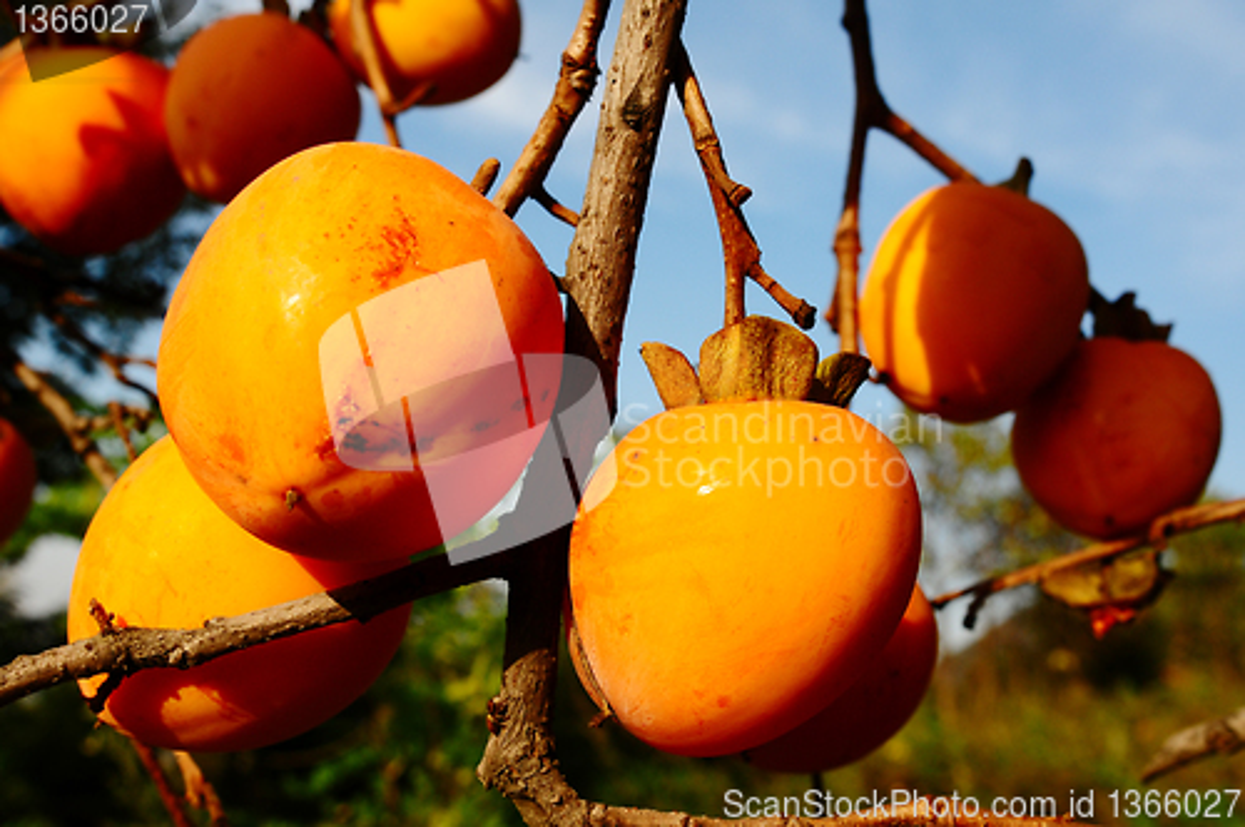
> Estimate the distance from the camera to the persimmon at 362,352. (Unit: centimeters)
Its depth is about 20.1 cm.
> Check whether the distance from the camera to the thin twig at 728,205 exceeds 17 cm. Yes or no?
yes
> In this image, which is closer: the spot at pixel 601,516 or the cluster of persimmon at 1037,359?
The spot at pixel 601,516 is in front.
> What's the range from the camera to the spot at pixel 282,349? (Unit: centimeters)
I'd estimate 20.2 cm.
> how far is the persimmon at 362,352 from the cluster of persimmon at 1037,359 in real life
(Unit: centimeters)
About 25.8 cm.
